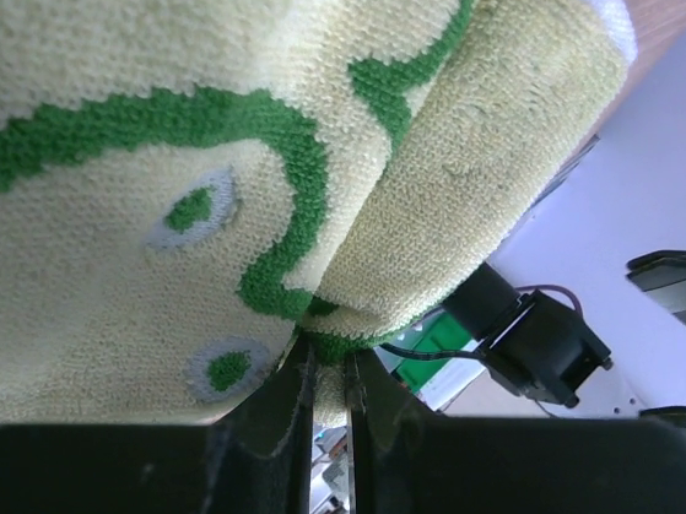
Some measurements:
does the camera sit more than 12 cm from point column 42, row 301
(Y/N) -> N
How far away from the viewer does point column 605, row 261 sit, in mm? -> Depth: 676 mm.
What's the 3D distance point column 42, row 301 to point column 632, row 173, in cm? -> About 68.1 cm, straight-line.
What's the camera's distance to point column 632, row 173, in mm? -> Its depth is about 608 mm.
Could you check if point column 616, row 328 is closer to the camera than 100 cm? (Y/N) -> Y
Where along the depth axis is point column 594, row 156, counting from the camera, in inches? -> I'd say 24.9 in.
